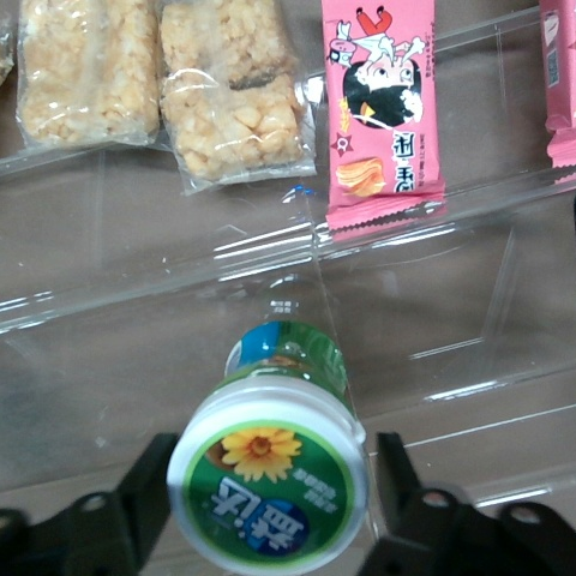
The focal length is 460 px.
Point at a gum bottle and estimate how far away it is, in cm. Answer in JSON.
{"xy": [270, 486], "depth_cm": 12.2}
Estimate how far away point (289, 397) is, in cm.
12.1
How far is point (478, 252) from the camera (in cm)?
27.6
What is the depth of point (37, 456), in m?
0.31
